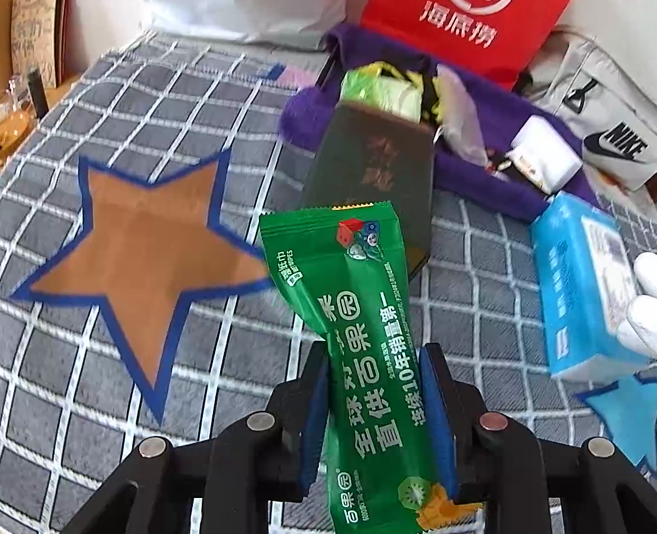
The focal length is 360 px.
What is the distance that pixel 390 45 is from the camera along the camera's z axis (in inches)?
15.03

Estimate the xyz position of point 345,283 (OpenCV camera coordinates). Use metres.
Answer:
(0.006, 0.006, 0.124)

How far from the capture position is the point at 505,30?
1.107 ft

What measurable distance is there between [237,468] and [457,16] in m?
0.468

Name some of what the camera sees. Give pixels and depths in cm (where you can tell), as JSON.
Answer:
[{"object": "grey checked bedspread", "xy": [57, 371]}, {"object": "green foil snack packet", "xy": [364, 341], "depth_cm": 11.7}, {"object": "dark rectangular tin", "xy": [375, 170], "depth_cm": 21.3}]

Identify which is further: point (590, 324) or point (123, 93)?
point (123, 93)

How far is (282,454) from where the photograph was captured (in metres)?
0.073

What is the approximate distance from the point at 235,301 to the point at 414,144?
0.159m

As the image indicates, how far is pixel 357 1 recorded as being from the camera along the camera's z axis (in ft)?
1.258

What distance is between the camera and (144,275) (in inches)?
8.20

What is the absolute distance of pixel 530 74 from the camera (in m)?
0.398

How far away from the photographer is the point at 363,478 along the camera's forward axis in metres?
0.099

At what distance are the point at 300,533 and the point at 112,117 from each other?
34.3cm

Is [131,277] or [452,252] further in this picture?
[452,252]

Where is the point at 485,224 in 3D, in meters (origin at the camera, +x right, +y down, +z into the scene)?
(0.140, -0.038, 0.303)

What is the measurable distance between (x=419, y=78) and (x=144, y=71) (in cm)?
29.1

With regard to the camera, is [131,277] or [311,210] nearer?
[311,210]

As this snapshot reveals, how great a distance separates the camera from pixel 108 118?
10.32 inches
